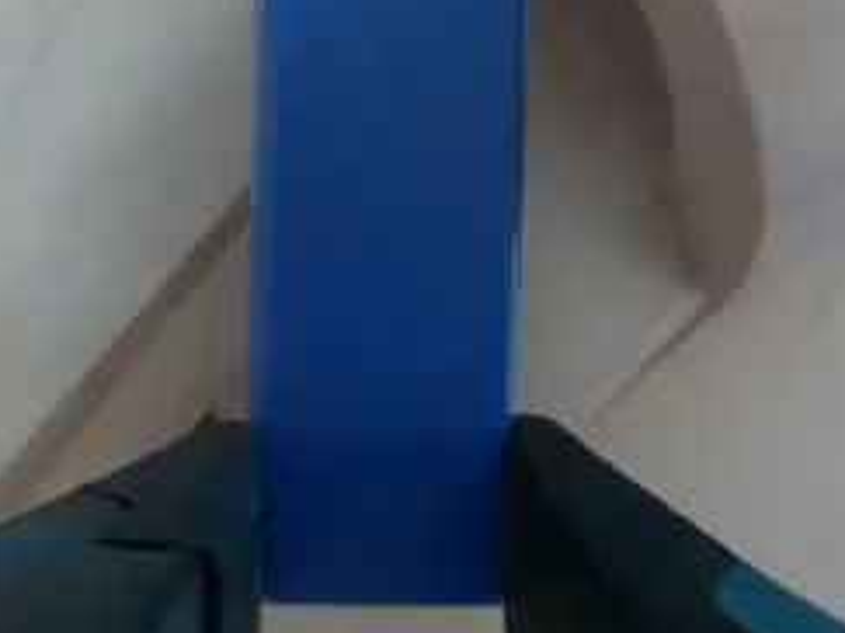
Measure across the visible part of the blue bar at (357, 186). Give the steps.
True size: about 2.2 cm
Edge pixels: (260, 182), (520, 193)
Apparent size = sqrt((520 - 260)^2 + (193 - 182)^2) = 260 px
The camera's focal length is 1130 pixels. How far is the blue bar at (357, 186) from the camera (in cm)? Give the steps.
Distance from the camera = focal length * true size / apparent size = 1130 * 2.2 / 260 = 9.6 cm
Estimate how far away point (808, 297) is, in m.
0.117
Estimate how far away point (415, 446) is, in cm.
9.8
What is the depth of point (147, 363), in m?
0.115
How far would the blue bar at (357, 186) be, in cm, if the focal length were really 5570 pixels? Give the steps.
Distance from the camera = focal length * true size / apparent size = 5570 * 2.2 / 260 = 47.1 cm
